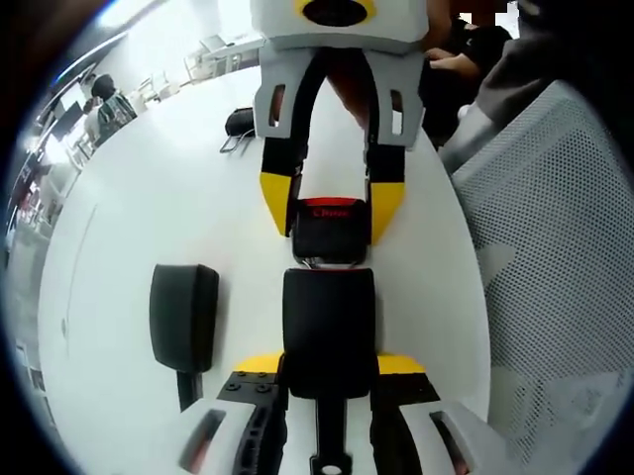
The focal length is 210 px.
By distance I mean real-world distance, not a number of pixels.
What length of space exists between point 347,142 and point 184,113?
0.324 m

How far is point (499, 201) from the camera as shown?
0.139m

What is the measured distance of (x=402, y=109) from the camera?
9.0 centimetres

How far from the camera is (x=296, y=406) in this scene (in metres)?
0.108

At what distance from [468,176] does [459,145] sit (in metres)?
0.107

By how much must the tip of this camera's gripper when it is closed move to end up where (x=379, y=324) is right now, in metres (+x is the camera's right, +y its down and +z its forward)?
(0.032, -0.012, 0.013)

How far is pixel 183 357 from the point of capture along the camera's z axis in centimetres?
9.8

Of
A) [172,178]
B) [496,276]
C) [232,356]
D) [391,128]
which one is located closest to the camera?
[391,128]

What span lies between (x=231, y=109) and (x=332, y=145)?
19.1 centimetres

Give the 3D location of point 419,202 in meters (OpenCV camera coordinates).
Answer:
(0.080, -0.043, 0.164)

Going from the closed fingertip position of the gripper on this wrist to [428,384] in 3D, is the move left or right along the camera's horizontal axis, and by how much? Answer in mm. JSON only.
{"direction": "right", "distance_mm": 38}

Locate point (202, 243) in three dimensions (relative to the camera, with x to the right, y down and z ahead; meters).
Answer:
(-0.102, -0.007, 0.153)

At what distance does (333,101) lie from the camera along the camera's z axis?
23.3 centimetres

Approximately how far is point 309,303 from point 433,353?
0.094 meters

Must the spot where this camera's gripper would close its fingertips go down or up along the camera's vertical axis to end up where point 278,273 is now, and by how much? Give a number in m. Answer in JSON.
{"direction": "up", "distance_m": 0.044}

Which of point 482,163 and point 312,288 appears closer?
point 312,288

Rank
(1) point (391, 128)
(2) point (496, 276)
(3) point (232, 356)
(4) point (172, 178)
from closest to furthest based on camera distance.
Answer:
(1) point (391, 128)
(3) point (232, 356)
(2) point (496, 276)
(4) point (172, 178)

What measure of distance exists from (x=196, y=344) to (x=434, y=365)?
0.158 m

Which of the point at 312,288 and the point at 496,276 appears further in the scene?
the point at 496,276

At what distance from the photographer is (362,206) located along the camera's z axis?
0.432 feet

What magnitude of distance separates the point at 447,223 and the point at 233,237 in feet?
0.579

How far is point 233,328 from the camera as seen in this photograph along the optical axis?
128mm

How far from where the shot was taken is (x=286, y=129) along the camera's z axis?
10.6 cm

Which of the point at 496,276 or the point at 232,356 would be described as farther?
the point at 496,276

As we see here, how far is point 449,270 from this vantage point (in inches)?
5.55

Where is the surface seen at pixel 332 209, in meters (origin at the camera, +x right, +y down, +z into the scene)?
(0.004, -0.027, 0.131)

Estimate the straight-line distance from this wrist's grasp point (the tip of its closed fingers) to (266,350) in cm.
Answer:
4.3
